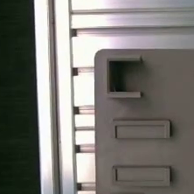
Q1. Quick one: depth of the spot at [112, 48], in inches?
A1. 14.1 inches

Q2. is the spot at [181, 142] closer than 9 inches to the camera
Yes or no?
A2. no

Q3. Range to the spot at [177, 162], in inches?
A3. 13.5 inches

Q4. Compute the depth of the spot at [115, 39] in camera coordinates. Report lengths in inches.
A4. 14.0 inches

